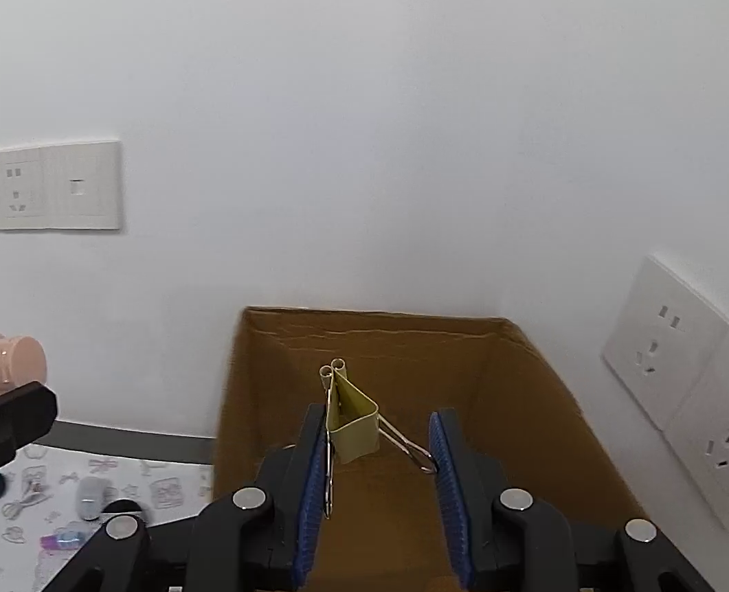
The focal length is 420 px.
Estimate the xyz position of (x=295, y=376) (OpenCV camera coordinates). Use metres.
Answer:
(-0.073, 0.083, 0.435)

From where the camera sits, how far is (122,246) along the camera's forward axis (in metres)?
0.368

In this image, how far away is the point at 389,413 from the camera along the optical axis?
48.1cm

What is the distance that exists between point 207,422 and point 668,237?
1.710 feet

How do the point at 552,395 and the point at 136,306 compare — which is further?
the point at 136,306

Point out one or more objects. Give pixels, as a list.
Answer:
- yellow binder clip (353,423)

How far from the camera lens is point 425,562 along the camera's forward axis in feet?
1.236

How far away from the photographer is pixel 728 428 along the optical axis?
16.0 cm

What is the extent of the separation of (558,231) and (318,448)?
1.100 ft

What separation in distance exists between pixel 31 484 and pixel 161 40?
51.9 centimetres

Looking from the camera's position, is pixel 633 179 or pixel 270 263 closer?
pixel 633 179

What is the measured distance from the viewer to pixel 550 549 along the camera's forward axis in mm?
59

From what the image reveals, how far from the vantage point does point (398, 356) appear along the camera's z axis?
0.440 meters

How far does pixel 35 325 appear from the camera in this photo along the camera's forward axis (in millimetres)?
394

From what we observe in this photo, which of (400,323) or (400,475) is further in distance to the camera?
(400,475)

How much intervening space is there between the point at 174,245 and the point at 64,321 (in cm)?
18.1

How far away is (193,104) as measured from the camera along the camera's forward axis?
315mm

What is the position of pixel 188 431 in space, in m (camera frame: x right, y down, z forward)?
(-0.232, 0.176, 0.503)
